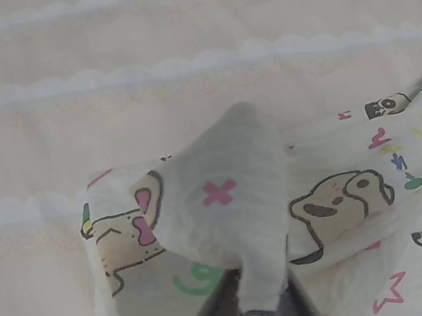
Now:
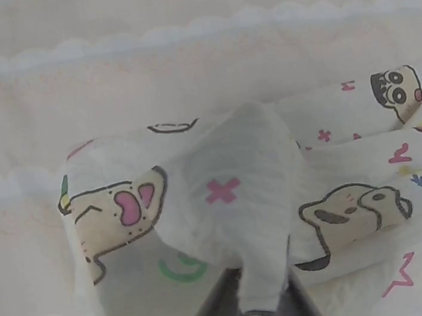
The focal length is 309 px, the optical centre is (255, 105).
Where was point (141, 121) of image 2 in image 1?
[154, 152]
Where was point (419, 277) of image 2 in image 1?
[409, 294]
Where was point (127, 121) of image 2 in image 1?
[140, 150]
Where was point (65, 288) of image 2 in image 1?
[83, 306]
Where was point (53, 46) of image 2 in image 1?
[67, 76]
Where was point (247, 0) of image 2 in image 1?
[252, 33]
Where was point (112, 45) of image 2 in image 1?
[124, 76]
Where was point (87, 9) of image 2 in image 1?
[100, 40]
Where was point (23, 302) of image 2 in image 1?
out of view
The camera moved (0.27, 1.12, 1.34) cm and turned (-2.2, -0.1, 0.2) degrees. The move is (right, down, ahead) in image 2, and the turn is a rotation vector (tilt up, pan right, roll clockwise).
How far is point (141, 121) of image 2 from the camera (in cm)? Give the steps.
In image 1: (154, 152)
Lens distortion: too large to triangulate
Depth by eye ≈ 15.7 cm
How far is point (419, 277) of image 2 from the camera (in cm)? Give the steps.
In image 1: (409, 294)
Lens distortion: too large to triangulate
Depth by eye ≈ 12.2 cm
